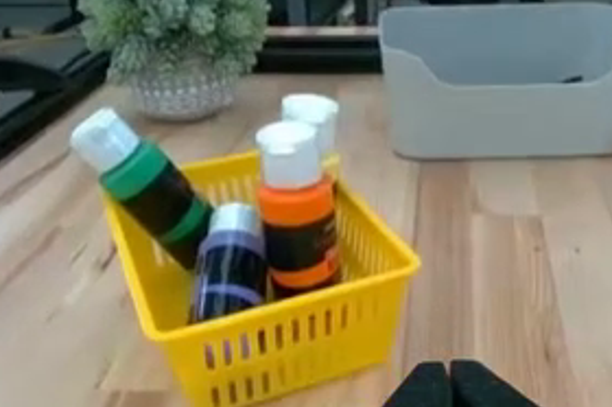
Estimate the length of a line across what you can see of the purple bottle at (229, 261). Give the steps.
Real size ≈ 3.0 cm
Edge pixels: (198, 260), (265, 264)
Apparent size = √((265 - 198)² + (264 - 260)²) = 67 px
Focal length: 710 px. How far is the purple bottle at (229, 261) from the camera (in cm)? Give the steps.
Distance = focal length · real size / apparent size = 710 · 3.0 / 67 = 31.8 cm
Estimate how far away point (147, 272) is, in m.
0.346
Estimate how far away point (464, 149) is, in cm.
51.8
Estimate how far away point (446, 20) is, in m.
0.593
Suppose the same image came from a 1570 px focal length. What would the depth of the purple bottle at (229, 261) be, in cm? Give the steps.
Distance = focal length · real size / apparent size = 1570 · 3.0 / 67 = 70.3 cm
